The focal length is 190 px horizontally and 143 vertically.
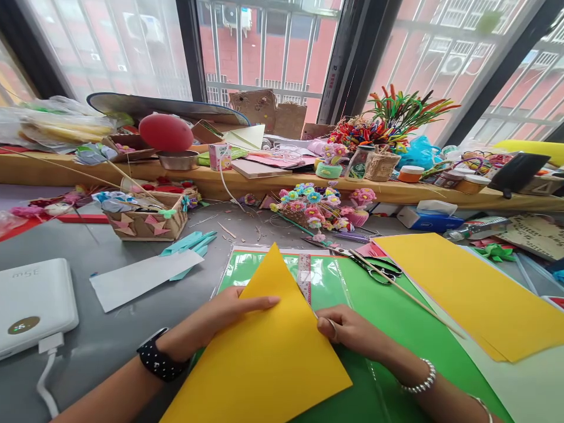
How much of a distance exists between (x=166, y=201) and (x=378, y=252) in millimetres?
511

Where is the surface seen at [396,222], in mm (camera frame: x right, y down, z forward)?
(384, 47, 606)

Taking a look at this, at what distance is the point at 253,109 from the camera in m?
0.926

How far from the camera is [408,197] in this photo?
1.783 ft

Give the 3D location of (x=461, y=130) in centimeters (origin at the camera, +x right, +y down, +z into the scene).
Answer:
(94.0, -56.4, 92.4)

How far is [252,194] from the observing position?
589 millimetres

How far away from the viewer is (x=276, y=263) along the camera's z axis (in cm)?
27.5

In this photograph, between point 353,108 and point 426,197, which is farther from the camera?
point 353,108

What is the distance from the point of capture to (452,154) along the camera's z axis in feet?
2.879

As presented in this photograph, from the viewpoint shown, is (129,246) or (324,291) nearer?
(324,291)

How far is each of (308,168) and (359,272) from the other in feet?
1.443

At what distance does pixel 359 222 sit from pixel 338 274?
0.771ft

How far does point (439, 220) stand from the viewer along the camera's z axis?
0.532m

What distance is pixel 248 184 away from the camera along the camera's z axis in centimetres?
53.4

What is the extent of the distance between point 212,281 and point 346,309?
0.713 feet

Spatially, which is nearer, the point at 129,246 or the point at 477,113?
the point at 129,246

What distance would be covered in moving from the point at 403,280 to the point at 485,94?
1.222m

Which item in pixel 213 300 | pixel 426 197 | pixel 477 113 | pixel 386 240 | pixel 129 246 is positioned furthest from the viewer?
pixel 477 113

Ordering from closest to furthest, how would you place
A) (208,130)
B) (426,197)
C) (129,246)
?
1. (129,246)
2. (426,197)
3. (208,130)

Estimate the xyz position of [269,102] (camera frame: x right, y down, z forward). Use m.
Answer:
(-0.061, -0.727, 0.916)

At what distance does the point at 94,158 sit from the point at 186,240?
253mm

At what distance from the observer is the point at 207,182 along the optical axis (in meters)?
0.576

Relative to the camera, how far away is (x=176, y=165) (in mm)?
487
